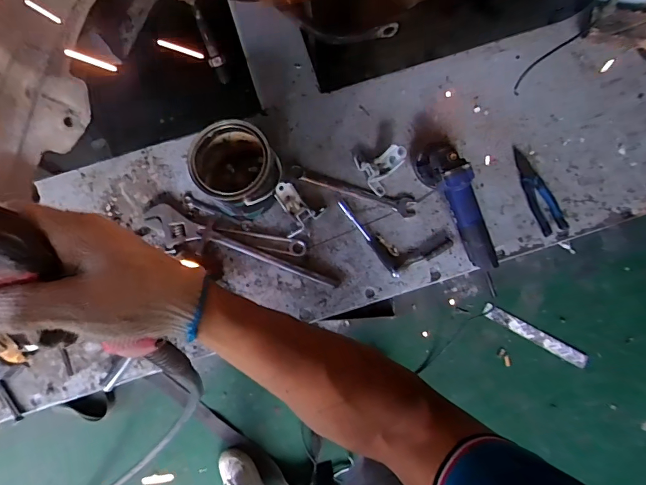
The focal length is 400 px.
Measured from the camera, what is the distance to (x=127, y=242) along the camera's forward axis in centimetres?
27.2

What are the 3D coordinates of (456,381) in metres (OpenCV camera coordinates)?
(0.444, 0.465, 1.347)

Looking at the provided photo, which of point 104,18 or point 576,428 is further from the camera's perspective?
point 576,428

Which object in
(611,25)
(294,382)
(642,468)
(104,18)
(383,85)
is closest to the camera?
(294,382)

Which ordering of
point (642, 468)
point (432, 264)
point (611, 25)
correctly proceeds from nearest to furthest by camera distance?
point (432, 264) → point (611, 25) → point (642, 468)

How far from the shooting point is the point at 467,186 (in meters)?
0.820

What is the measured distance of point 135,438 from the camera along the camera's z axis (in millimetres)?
1346

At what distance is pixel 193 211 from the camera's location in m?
0.907

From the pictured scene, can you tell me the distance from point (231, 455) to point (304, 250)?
804 mm

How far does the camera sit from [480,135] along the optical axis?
931 millimetres

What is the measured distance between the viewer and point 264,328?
0.301 metres

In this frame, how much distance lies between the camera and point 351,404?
0.325 metres

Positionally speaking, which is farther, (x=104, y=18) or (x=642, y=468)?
(x=642, y=468)

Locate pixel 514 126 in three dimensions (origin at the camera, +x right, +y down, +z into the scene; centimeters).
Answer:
(43.5, -26.3, 91.6)

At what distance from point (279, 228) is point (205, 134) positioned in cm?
24.8

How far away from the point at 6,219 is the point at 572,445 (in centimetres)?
164.1

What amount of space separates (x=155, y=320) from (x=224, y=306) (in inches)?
1.85

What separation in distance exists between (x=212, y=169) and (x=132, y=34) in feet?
0.959

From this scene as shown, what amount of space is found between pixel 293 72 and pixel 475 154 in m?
0.472

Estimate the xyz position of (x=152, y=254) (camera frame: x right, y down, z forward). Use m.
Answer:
(-0.117, 0.008, 0.277)

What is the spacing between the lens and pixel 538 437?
1.363 metres

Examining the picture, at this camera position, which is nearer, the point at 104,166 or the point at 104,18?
the point at 104,18

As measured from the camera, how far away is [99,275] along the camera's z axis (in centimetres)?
24.9
